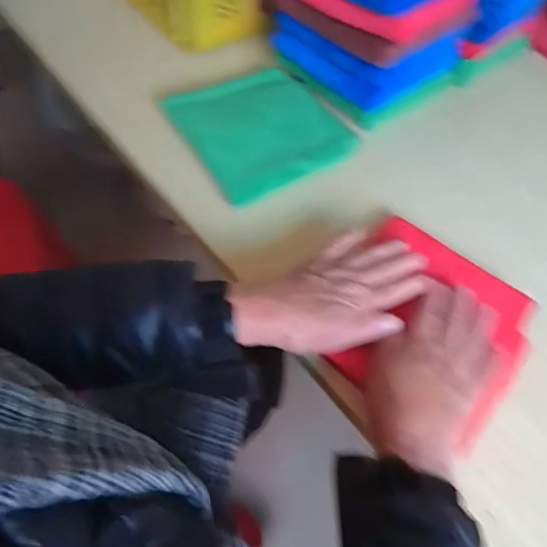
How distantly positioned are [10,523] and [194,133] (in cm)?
44.0

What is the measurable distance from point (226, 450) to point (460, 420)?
0.27 meters

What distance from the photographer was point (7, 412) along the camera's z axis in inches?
8.45

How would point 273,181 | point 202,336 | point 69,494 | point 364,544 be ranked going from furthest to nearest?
1. point 273,181
2. point 202,336
3. point 364,544
4. point 69,494

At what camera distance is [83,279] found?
0.39m

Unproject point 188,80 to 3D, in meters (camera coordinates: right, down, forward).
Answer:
(-0.129, -0.296, 0.734)

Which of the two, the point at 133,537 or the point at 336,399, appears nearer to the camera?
the point at 133,537

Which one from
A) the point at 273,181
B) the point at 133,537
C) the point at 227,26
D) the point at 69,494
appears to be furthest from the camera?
the point at 227,26

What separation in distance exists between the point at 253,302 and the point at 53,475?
0.21 metres

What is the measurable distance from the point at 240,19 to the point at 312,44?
16.8cm

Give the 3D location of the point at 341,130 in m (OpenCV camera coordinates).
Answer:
(0.082, -0.171, 0.570)

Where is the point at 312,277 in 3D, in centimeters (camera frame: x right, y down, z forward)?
(3.4, 0.3, 41.8)

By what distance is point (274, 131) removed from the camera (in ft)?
1.89

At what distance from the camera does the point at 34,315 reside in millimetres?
368

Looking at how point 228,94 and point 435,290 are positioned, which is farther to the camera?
point 228,94

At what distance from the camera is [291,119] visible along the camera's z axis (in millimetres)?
583

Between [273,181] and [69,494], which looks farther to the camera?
[273,181]

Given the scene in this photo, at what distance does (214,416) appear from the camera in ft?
1.83

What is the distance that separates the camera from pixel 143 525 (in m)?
0.23

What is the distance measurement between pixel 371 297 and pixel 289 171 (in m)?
0.20

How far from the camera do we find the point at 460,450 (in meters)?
0.41

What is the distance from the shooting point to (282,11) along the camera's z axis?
563 mm

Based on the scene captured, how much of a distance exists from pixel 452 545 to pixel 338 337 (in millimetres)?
165
